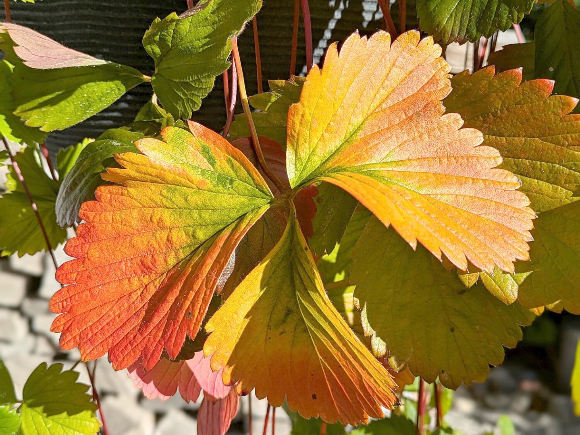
From this vantage point, how far off is the yellow-green leaf blade at pixel (296, 342)?
approximately 168 mm
Is the orange autumn leaf at pixel (154, 245) further back in the scene than the leaf stem at pixel (251, 120)?
no
i need the depth for the green leaf at pixel (429, 312)
approximately 189 mm
distance from the orange autumn leaf at pixel (154, 245) to the yellow-green leaf blade at pixel (296, 342)?
approximately 40 mm
Tell me the distance between the leaf stem at pixel (251, 120) and the green leaf at pixel (429, 312).
approximately 70 mm
i need the depth for the spot at (307, 172)
approximately 167 mm
